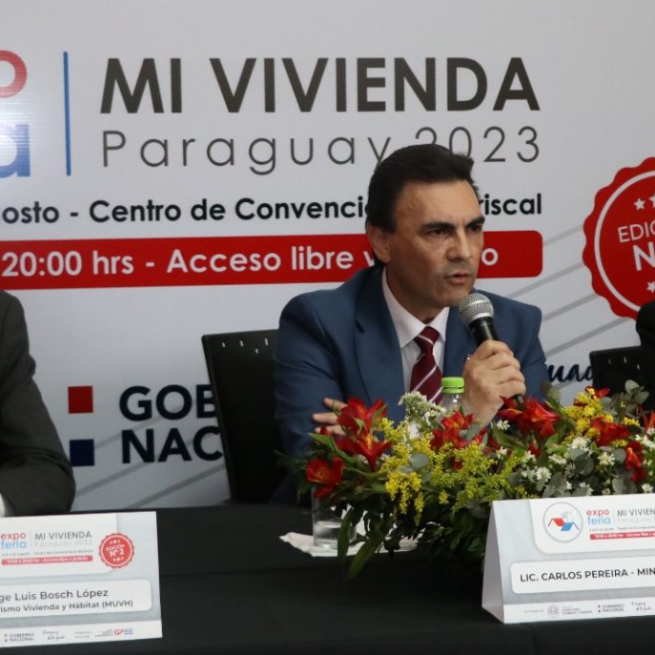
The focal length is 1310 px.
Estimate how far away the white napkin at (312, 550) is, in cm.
207.4
